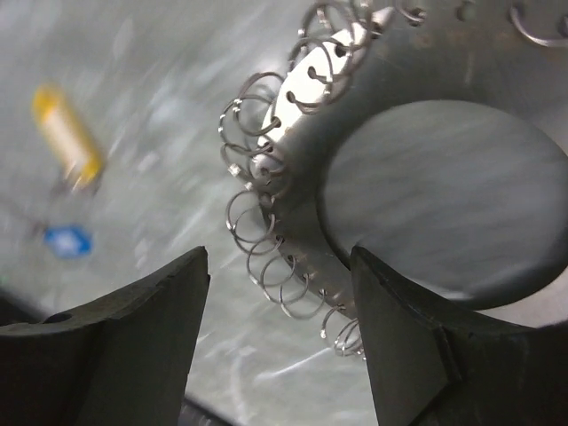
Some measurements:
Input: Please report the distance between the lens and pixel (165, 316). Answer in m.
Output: Estimated at 0.100 meters.
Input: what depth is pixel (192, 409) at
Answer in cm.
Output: 35.1 centimeters from the camera.
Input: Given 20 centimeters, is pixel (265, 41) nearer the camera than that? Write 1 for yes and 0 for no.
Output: 1
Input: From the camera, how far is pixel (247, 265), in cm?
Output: Estimated at 18.5 centimeters.
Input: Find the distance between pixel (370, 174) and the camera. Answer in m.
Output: Roughly 0.127 meters from the viewpoint.
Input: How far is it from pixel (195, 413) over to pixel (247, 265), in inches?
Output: ~10.0 inches
